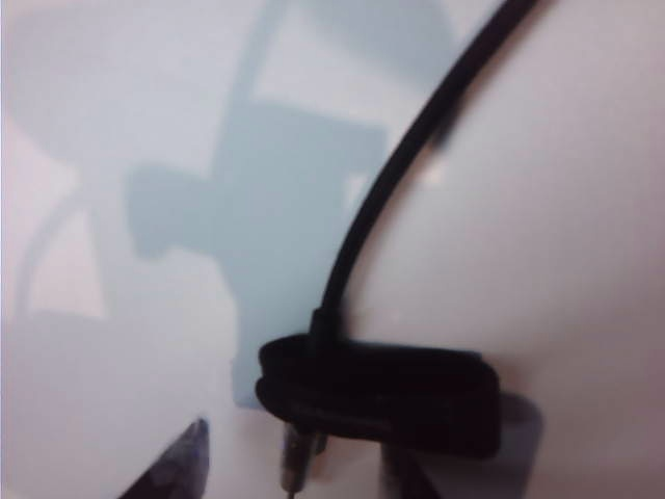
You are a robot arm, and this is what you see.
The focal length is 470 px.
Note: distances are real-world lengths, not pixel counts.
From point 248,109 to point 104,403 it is 9.2 centimeters.
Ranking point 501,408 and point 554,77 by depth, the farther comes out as point 501,408.
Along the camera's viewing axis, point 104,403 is 12.8 centimeters out.
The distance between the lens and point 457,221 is 8.3 centimeters.
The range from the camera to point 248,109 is 8.8 centimeters.
